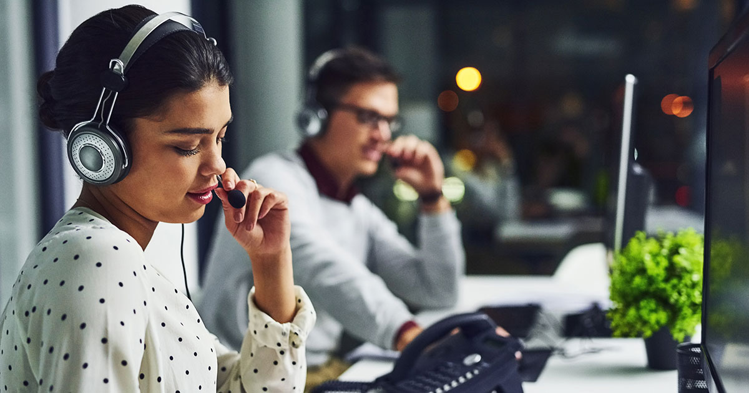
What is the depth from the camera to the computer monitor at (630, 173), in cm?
312.6
